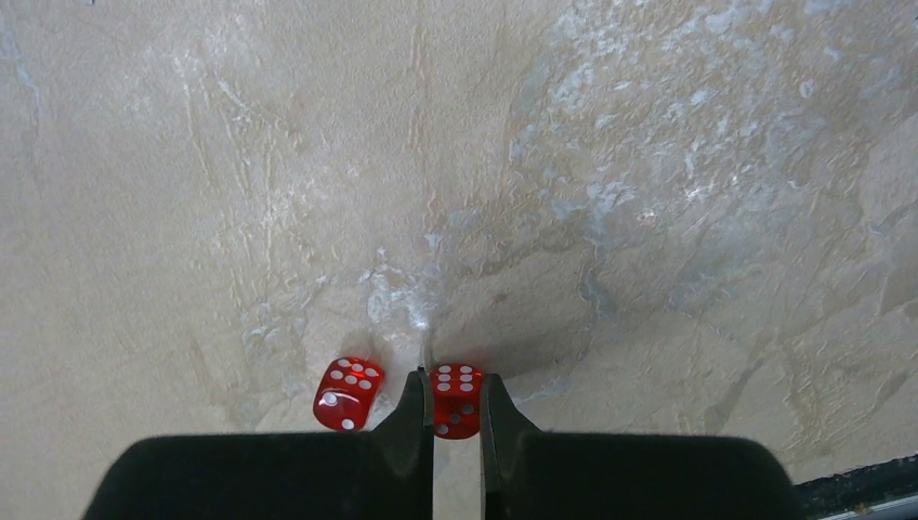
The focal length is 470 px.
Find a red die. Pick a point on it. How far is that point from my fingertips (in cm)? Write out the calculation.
Where the fingertips would meet: pixel (459, 381), depth ≈ 14.6 cm
Red die: pixel (352, 379), depth ≈ 14.9 cm
Forward = object depth - fingertip depth = 14.9 - 14.6 = 0.3 cm
Right of the fingertips ≈ -3.4 cm
Down from the fingertips ≈ 0.0 cm
Total distance = sqrt(forward^2 + right^2 + down^2) = sqrt(0.3^2 + (-3.4)^2 + 0.0^2) = 3.4 cm
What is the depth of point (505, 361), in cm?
15.5
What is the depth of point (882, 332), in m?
0.141
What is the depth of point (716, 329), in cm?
14.5
